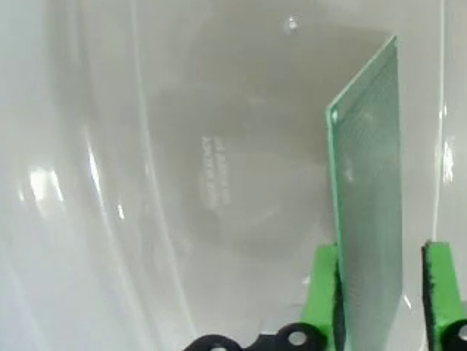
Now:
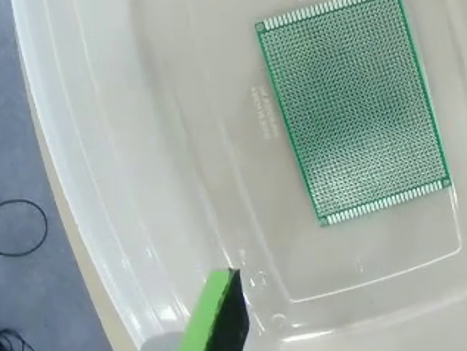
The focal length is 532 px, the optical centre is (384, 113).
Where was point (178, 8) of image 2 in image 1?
[118, 4]
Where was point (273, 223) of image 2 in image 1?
[202, 304]
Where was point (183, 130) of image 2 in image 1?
[99, 175]
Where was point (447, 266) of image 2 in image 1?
out of view
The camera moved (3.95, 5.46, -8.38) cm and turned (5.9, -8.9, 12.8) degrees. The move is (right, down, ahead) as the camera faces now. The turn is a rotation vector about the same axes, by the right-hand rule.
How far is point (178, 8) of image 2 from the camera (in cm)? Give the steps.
Same point in image 1: (118, 4)
Lens distortion: too large to triangulate
Depth ~ 26.7 cm
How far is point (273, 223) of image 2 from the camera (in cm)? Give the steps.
Same point in image 1: (202, 304)
Lens distortion: too large to triangulate
Depth ~ 29.6 cm
